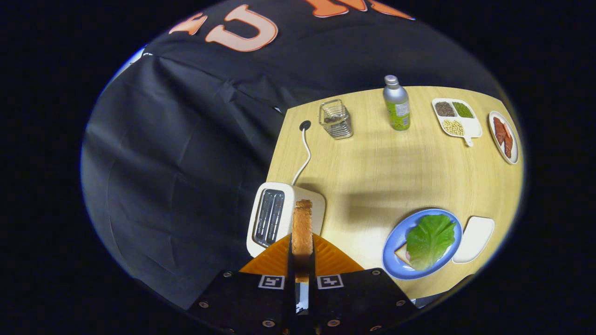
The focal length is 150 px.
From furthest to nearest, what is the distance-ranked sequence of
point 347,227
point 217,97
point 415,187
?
point 217,97
point 347,227
point 415,187

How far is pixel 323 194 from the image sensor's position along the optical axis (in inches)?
18.60

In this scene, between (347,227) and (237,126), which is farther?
(237,126)

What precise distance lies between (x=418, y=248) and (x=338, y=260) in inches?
11.68

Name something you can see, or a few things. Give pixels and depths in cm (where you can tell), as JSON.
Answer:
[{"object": "silver metal bottle", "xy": [396, 103], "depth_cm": 26.6}, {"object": "white divided dish", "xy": [472, 126]}, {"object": "white cord", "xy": [307, 155]}, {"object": "broad green lettuce leaf", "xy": [430, 239]}, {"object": "oval white plate", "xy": [512, 155]}, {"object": "clear square glass holder", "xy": [336, 119]}]

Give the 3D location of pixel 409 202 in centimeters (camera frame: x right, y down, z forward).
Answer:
(27.1, 8.4, 31.0)

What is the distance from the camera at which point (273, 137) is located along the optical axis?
1.075 m

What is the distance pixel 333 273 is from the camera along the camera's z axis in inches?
2.91

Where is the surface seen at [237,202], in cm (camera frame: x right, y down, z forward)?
(-38.8, 19.7, 84.6)

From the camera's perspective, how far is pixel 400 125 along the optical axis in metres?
0.346

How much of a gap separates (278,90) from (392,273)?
3.730ft

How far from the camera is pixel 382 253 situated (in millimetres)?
278

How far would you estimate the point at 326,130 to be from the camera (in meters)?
0.465

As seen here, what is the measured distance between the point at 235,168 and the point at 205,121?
407mm

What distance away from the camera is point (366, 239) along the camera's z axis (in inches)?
13.51

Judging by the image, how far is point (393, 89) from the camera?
243 millimetres

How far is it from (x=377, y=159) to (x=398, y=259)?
1.066ft

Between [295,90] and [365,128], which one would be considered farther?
[295,90]
